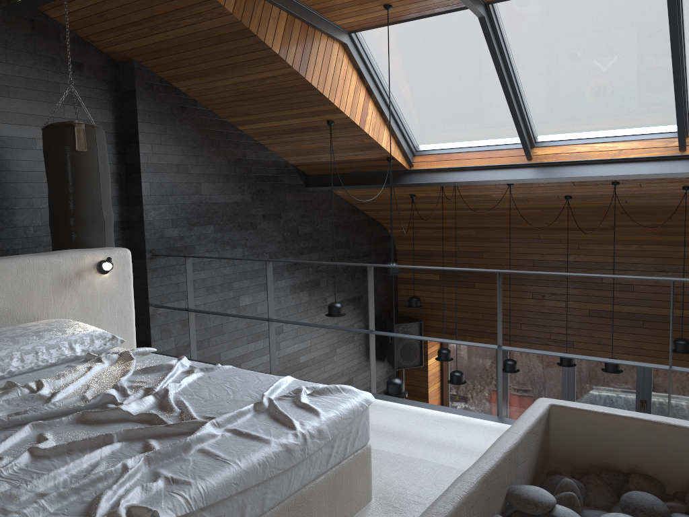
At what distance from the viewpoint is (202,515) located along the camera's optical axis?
1.58m

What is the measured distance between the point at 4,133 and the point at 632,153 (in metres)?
5.20

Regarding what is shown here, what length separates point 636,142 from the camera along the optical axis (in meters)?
5.34

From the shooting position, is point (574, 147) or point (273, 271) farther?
point (273, 271)

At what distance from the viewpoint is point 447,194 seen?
23.3 ft

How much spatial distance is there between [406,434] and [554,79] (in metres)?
3.45

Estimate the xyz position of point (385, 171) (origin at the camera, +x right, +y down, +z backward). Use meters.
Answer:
(0.46, -0.96, -6.73)

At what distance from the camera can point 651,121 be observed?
5229mm

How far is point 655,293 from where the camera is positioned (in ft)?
23.9

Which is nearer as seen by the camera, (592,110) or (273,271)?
(592,110)

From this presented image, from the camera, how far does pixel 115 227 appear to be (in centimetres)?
534

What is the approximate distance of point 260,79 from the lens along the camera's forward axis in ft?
16.9

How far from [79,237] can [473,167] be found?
12.6 ft

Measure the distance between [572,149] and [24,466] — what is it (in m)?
5.23

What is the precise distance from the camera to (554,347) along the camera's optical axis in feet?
26.4

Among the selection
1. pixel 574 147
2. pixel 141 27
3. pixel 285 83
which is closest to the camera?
pixel 141 27

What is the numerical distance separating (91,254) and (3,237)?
1.54 m

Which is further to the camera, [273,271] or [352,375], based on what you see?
[352,375]

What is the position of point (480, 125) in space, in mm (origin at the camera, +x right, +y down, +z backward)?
(1360, -1320, -5984)

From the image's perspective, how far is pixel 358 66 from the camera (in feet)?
18.3

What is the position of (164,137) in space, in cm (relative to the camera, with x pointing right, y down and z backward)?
(-166, -110, -550)

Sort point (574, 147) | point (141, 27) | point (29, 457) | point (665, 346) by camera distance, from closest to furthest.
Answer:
1. point (29, 457)
2. point (141, 27)
3. point (574, 147)
4. point (665, 346)

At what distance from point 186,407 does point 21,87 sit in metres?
3.62
